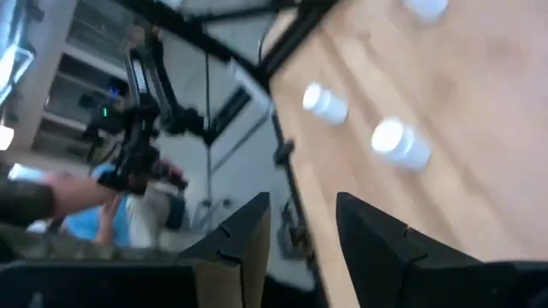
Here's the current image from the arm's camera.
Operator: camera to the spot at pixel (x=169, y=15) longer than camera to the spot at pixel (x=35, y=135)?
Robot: No
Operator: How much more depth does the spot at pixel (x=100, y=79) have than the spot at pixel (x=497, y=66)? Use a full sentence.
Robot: Along the depth axis, the spot at pixel (x=100, y=79) lies beyond the spot at pixel (x=497, y=66) by 424 cm.
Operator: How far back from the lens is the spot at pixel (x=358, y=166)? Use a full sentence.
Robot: The scene depth at the spot at pixel (x=358, y=166) is 41 cm.
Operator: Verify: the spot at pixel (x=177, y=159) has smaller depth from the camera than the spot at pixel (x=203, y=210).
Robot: No
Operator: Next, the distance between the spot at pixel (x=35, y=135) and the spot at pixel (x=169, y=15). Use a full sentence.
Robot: In the real scene, the spot at pixel (x=35, y=135) and the spot at pixel (x=169, y=15) are separated by 547 cm, point to point.
